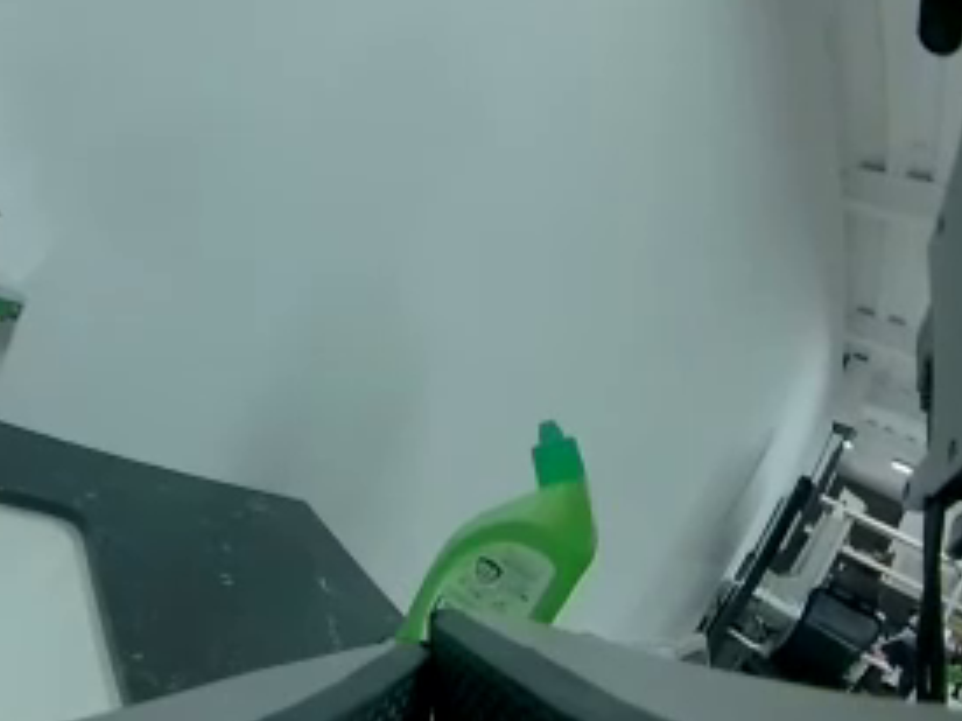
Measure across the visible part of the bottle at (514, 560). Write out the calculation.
Actual size ≈ 8.0 cm
Endpoints: (468, 525), (568, 600)
Size in pixels = sqrt((568 - 468)^2 + (600 - 525)^2) = 125 px
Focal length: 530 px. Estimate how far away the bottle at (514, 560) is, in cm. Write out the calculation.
Distance = focal length * actual size / size in pixels = 530 * 8.0 / 125 = 33.9 cm
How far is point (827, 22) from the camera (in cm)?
137.8
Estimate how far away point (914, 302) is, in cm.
267.0
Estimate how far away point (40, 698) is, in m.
0.208
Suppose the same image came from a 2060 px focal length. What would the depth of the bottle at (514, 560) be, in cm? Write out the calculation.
Distance = focal length * actual size / size in pixels = 2060 * 8.0 / 125 = 131.8 cm
